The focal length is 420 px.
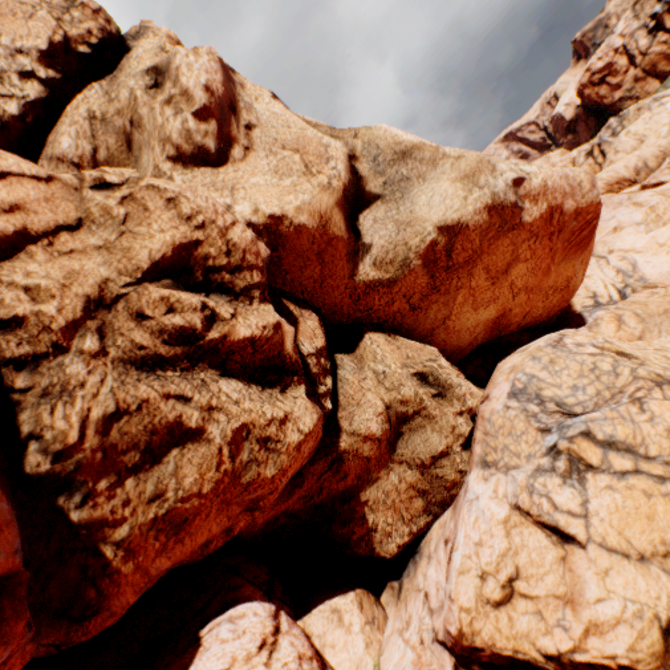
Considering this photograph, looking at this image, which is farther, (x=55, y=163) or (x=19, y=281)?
(x=55, y=163)

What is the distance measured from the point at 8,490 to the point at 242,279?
466cm

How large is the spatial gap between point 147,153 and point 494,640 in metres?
11.6

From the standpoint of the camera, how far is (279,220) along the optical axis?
8.73 metres

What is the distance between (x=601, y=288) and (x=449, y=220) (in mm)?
7780

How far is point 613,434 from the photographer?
298 inches

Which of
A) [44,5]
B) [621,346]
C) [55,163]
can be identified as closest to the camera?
[621,346]

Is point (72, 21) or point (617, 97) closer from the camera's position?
point (72, 21)

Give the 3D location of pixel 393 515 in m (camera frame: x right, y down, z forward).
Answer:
(1.53, 4.62, 10.68)

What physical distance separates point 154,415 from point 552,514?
7.12 m

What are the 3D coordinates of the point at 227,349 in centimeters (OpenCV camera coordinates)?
(-184, 26, 758)

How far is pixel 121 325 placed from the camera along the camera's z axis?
7.19m

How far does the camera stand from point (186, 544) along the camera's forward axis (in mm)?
8364

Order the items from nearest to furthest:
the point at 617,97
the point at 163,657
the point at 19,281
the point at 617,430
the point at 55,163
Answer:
1. the point at 19,281
2. the point at 617,430
3. the point at 163,657
4. the point at 55,163
5. the point at 617,97

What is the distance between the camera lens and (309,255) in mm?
9404

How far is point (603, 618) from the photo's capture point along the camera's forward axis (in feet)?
20.3

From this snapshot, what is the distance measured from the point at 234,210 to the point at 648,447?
359 inches

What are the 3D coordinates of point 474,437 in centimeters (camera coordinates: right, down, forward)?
(340, 247, 996)

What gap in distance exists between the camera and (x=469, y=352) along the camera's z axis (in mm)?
12485

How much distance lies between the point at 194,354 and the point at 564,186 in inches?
349

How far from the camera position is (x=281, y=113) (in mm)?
10265

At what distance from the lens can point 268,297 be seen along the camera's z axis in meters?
8.59

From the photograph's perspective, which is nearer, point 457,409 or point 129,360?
point 129,360
